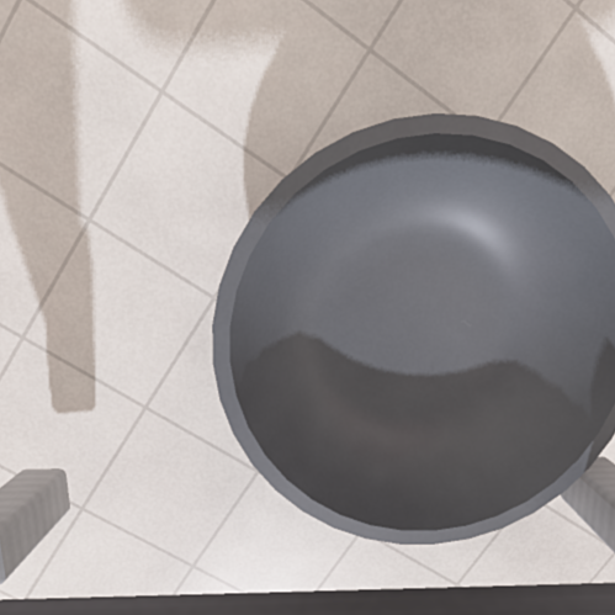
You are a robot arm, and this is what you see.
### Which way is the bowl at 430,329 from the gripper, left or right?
right

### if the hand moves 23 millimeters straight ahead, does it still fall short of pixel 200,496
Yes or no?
no

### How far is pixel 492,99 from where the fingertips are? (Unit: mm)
86 millimeters

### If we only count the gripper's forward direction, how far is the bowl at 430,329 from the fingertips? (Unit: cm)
0.9 centimeters

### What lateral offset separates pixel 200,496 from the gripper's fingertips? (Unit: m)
left: 0.028 meters

